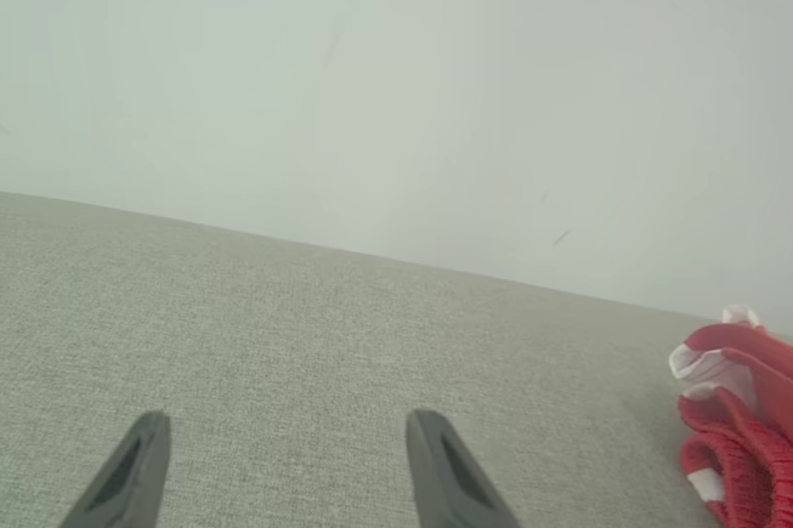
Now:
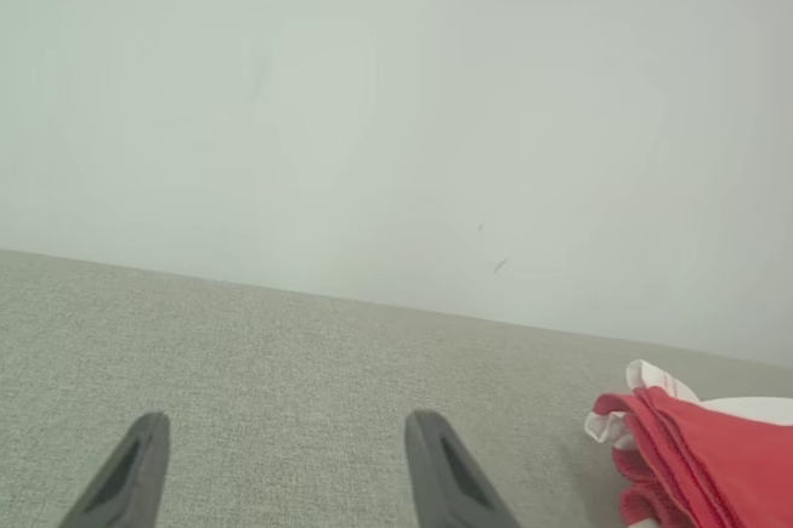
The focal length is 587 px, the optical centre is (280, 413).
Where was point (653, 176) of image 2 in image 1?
[728, 150]
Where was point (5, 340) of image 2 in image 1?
[97, 279]
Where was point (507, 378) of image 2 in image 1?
[571, 338]
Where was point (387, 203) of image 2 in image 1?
[454, 170]
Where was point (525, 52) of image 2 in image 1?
[602, 20]
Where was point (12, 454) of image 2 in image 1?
[112, 375]
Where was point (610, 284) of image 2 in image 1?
[675, 260]
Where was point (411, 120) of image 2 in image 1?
[482, 87]
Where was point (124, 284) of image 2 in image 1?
[201, 236]
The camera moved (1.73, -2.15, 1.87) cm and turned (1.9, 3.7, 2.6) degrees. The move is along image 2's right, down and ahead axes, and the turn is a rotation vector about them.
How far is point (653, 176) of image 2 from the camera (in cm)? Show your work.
Match in image 1: (728, 150)
Lens distortion: too large to triangulate
Estimated depth ≈ 56.8 cm
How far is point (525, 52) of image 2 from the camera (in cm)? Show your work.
Match in image 1: (602, 20)
Lens distortion: too large to triangulate
Estimated depth ≈ 51.2 cm
